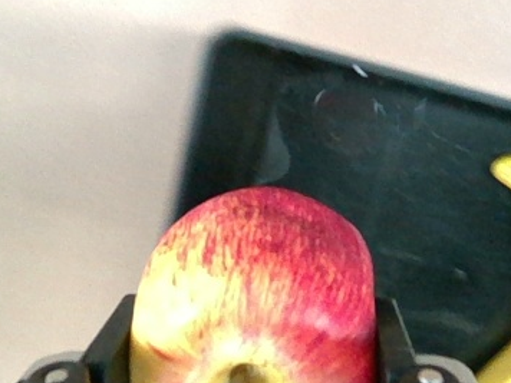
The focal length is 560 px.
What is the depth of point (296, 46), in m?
0.336
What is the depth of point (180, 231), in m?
0.146
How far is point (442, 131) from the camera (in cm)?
32.9
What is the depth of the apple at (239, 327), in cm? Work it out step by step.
Actual size ≈ 5.9 cm
Endpoints: (132, 327), (375, 327)
Size in pixels = 375 − 132 = 243 px
Depth = focal length × actual size / size in pixels = 560 × 5.9 / 243 = 13.6 cm
